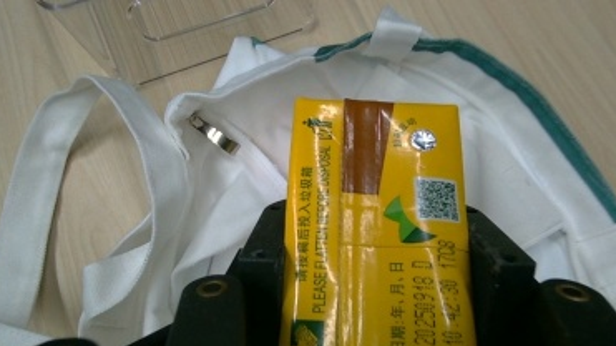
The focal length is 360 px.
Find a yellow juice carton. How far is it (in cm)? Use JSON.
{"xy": [379, 335], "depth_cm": 7.2}
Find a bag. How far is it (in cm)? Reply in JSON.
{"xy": [535, 183], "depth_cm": 18.7}
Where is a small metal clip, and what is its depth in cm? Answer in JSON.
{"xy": [215, 135], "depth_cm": 21.9}
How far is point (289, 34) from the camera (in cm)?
27.4
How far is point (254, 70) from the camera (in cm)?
19.4
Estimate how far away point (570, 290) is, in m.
0.07
